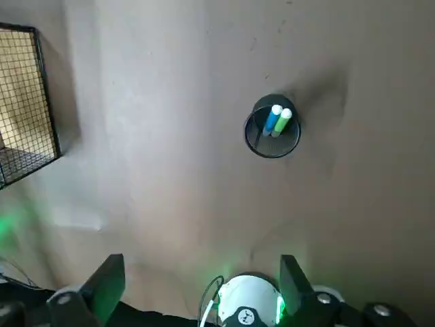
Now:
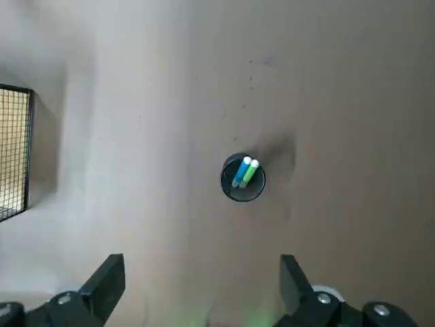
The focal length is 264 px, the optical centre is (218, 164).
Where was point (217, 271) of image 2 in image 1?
[247, 222]
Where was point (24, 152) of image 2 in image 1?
[43, 101]
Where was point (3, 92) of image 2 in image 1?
[5, 34]
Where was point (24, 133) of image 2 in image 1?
[39, 80]
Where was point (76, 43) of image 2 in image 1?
out of view
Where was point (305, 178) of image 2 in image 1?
[358, 125]
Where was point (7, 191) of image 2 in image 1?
[40, 139]
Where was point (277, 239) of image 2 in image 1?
[316, 194]
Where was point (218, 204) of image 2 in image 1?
[248, 155]
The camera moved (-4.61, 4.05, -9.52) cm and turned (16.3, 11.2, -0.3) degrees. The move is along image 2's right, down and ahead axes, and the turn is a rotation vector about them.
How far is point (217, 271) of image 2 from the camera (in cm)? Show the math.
Match in image 1: (247, 222)
Lens distortion: small
With the camera's turn undone = (247, 222) rotated by (-16.3, -11.2, 0.3) degrees = (195, 308)
Parallax in y = 308 − 271 = 37 px
Pixels from centre = 308 − 164 = 144 px
Depth = (focal length × move down − pixels from centre × move ahead) / parallax = (264 × 4.05 − 144 × (-9.52)) / 37 = (1069.2 − (-1370.88)) / 37 = 2440.08 / 37 = 65.9 cm
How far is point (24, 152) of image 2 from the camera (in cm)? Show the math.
Match in image 1: (43, 101)
Lens distortion: small
With the camera's turn undone = (43, 101) rotated by (-16.3, -11.2, 0.3) degrees = (-36, 172)
Parallax in x = -36 − 24 = -60 px
Pixels from centre = -36 − 218 = -254 px
Depth = (focal length × move right − pixels from centre × move ahead) / parallax = (264 × (-4.61) − (-254) × (-9.52)) / (-60) = (-1217.04 − 2418.08) / (-60) = -3635.12 / (-60) = 60.6 cm
